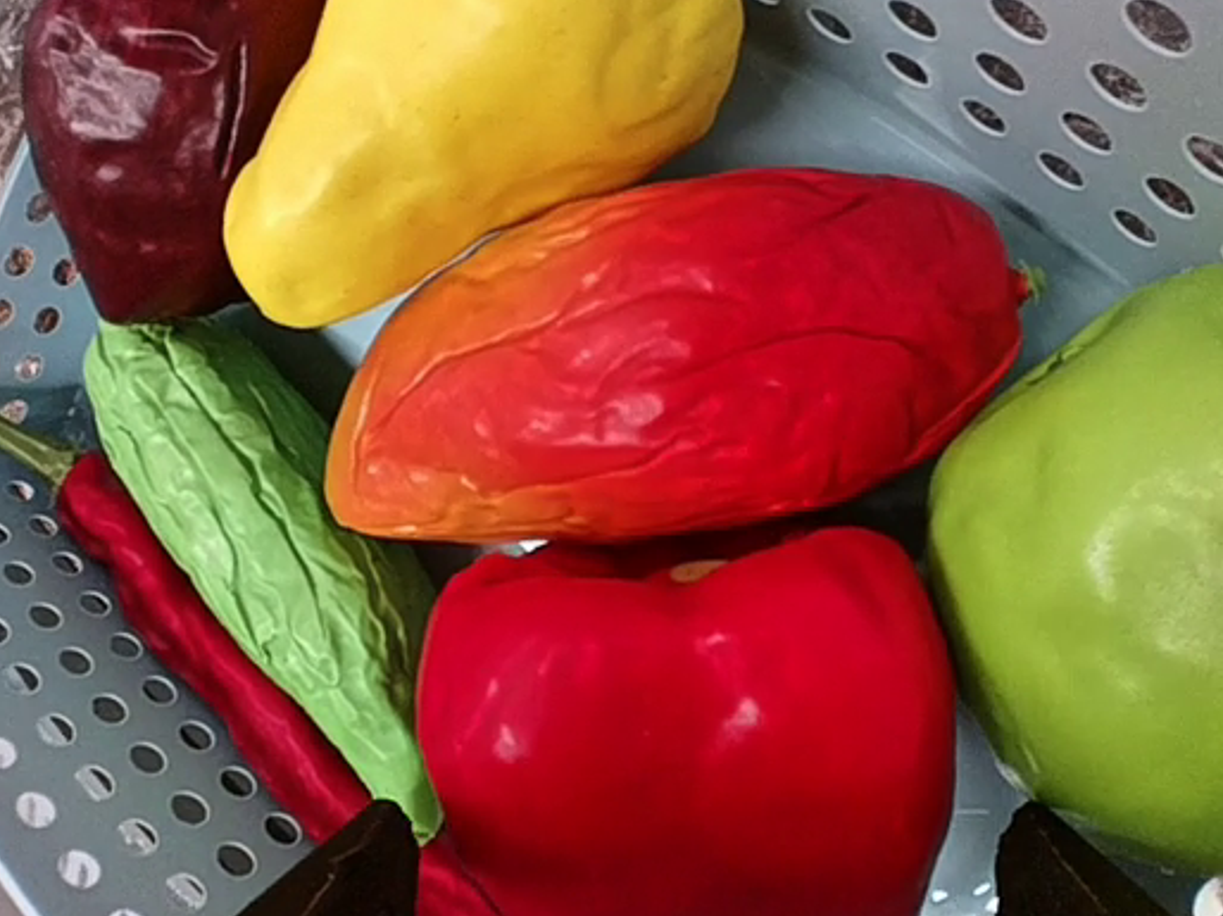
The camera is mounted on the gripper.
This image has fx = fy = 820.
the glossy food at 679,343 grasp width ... 46 mm
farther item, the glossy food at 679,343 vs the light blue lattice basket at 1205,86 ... The glossy food
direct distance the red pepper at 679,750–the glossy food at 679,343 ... 48 mm
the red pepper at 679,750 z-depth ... 84 mm
